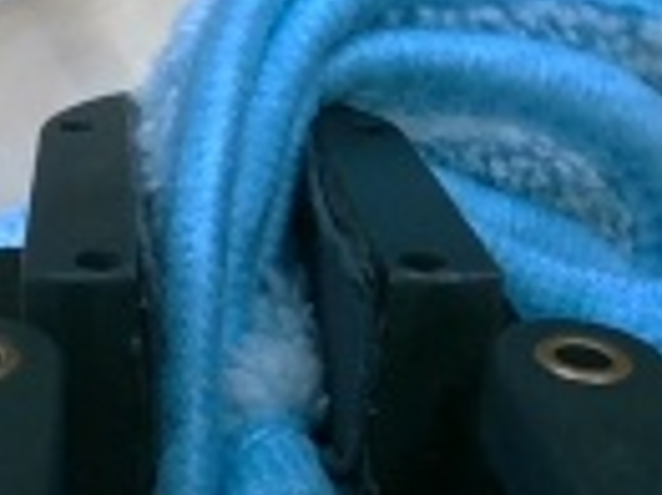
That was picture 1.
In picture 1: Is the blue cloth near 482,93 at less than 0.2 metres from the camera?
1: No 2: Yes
2: Yes

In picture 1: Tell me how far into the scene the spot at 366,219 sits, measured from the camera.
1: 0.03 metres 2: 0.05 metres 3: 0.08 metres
3: 0.08 metres

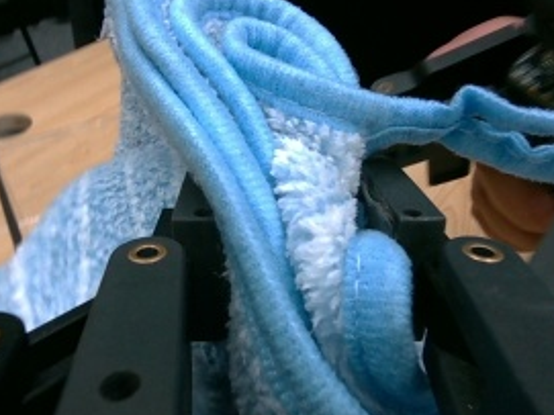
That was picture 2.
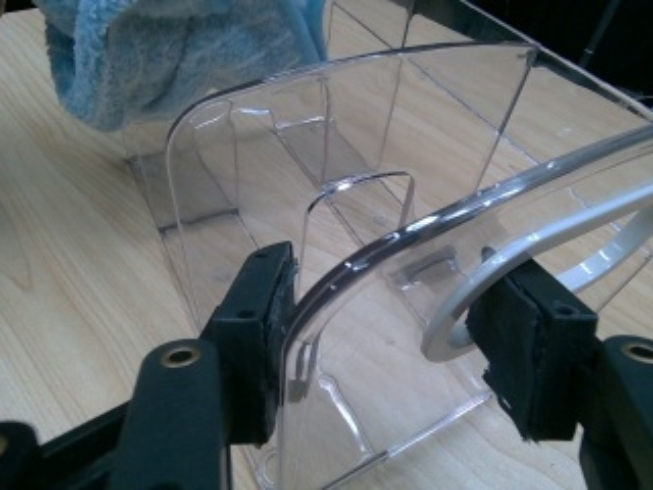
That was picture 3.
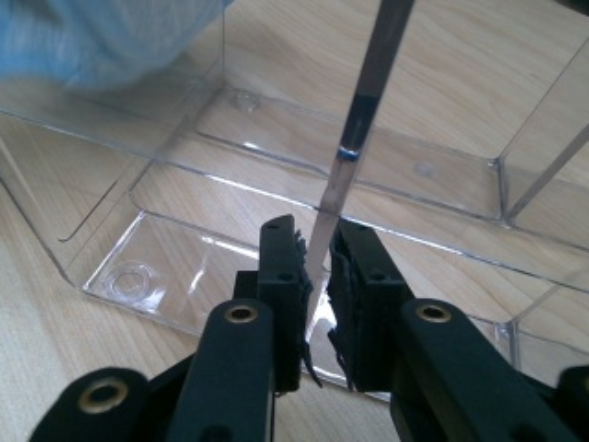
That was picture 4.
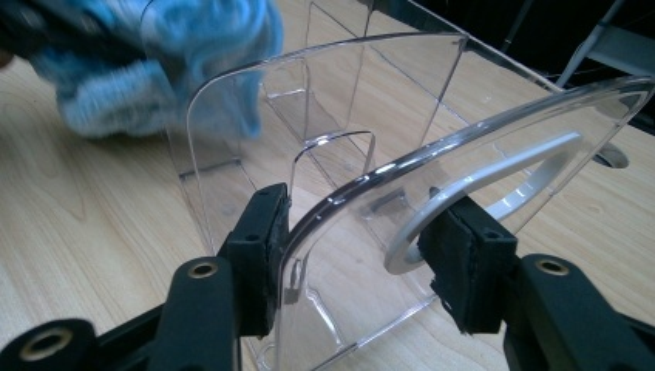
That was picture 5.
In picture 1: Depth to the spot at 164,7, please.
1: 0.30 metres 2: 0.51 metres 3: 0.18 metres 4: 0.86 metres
3: 0.18 metres

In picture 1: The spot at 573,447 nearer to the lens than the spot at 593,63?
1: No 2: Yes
2: Yes

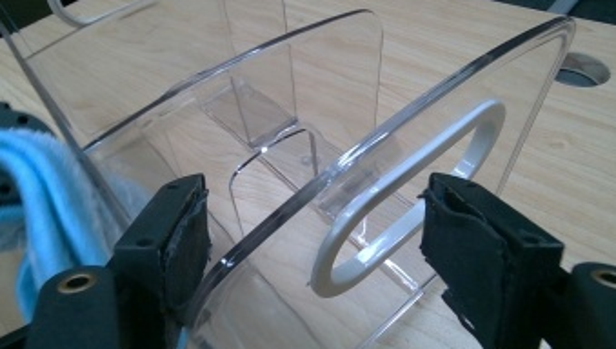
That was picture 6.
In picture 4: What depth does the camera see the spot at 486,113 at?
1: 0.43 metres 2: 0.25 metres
2: 0.25 metres

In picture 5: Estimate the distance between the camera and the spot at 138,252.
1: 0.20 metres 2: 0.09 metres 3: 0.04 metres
1: 0.20 metres

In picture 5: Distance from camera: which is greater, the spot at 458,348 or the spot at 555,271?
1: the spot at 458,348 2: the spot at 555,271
1: the spot at 458,348

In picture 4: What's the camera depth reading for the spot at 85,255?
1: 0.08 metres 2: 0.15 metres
2: 0.15 metres

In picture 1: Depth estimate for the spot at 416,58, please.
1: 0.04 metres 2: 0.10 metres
2: 0.10 metres

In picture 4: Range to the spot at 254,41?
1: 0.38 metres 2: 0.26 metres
2: 0.26 metres

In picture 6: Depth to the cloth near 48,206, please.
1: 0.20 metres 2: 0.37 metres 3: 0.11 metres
3: 0.11 metres

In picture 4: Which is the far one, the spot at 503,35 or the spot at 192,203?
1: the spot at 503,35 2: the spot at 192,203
1: the spot at 503,35

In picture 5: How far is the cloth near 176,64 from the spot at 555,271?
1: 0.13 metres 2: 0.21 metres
2: 0.21 metres

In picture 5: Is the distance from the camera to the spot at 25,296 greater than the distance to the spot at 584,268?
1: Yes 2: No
2: No

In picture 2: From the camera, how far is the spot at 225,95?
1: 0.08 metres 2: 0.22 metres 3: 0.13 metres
1: 0.08 metres

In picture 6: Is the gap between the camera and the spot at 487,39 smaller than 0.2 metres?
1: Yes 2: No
2: No

